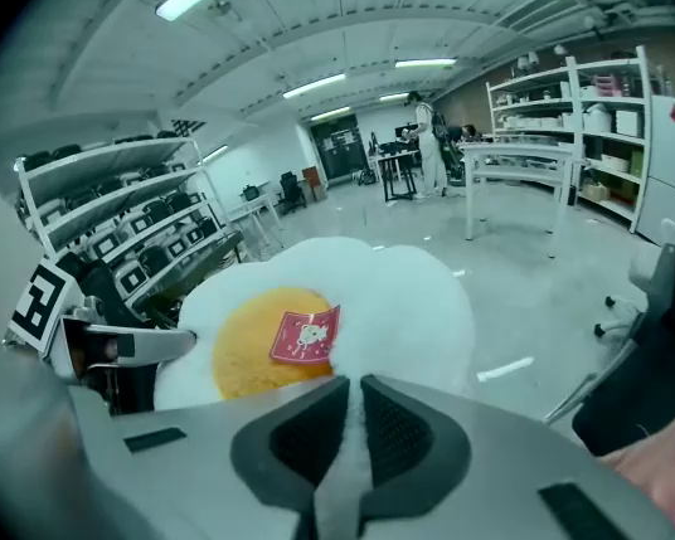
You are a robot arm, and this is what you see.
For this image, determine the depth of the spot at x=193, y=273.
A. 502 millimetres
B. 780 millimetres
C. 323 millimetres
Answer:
B
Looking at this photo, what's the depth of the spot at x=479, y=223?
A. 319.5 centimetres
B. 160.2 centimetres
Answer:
B
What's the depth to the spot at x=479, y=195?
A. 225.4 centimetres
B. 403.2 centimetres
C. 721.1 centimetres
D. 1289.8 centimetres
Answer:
A
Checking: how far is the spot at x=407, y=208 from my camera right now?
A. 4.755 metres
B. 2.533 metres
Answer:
B
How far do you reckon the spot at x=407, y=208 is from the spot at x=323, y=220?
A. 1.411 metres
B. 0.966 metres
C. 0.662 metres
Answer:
A
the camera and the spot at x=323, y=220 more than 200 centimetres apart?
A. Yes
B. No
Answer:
A
